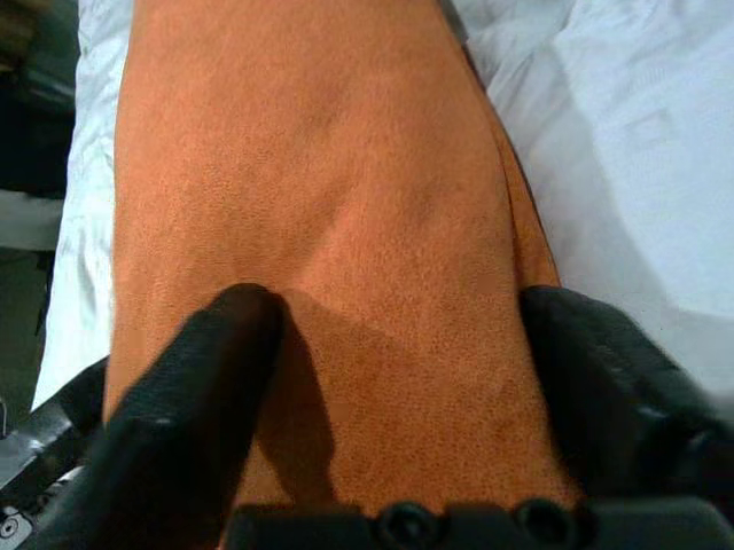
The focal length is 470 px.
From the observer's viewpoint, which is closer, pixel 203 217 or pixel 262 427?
pixel 262 427

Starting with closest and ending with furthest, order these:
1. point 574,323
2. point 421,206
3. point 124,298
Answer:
point 574,323
point 421,206
point 124,298

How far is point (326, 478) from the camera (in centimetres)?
8.7

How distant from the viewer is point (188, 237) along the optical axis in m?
0.117

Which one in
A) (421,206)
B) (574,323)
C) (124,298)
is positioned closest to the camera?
(574,323)

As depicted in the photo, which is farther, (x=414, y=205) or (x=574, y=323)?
(x=414, y=205)

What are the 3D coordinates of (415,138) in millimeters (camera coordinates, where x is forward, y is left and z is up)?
(113, -12, 33)

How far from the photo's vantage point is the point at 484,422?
8.2 centimetres

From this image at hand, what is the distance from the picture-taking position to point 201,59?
0.136 metres

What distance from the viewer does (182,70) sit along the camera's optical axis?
0.453 ft

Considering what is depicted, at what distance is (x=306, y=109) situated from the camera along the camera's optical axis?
0.390 ft

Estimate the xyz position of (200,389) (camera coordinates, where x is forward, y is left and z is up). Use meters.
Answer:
(0.063, 0.023, -0.016)

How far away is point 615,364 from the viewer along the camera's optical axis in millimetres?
68

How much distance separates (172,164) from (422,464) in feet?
0.328

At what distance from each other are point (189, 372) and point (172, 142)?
87 mm

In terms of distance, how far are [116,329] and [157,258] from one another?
0.022 m

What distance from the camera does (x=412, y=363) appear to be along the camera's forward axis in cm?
8.8

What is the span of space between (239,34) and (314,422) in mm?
110

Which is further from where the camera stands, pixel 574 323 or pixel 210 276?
pixel 210 276

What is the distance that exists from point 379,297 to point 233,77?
0.259ft

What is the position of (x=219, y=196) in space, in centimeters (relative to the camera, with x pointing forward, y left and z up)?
(11.7, 3.8, 1.9)

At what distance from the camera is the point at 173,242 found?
4.67 inches

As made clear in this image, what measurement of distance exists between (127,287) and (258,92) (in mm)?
63
